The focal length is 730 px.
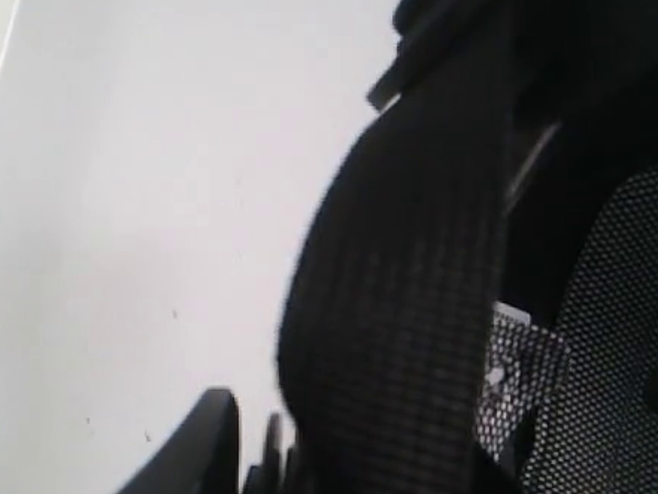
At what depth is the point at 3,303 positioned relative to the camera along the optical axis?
847mm

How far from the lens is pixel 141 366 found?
782 millimetres

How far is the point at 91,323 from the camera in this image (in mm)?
804

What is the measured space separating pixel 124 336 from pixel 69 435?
0.132 meters

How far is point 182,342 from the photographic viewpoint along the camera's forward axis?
0.763m

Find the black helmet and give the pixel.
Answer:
(657, 366)

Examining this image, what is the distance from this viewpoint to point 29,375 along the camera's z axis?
2.746ft

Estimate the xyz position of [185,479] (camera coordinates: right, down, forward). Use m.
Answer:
(-0.017, 0.027, 0.087)

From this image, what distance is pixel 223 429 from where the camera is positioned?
0.330 feet

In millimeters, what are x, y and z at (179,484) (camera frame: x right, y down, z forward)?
(-17, 28, 86)

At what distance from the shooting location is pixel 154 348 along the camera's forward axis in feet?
2.545

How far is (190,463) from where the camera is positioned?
0.091 metres
